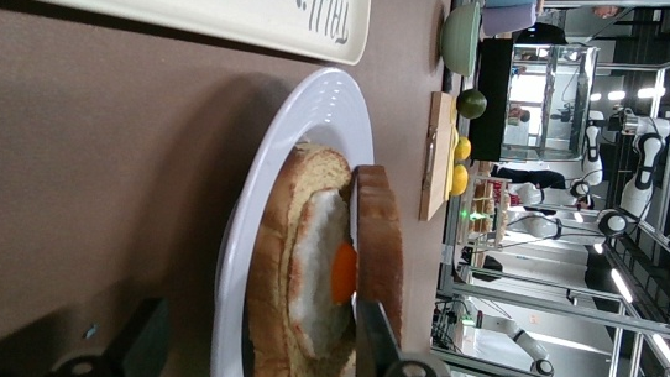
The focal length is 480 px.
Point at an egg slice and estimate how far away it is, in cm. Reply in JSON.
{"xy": [319, 323], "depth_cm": 22.8}
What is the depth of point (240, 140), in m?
0.24
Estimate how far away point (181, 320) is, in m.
0.20
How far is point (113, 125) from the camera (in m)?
0.16
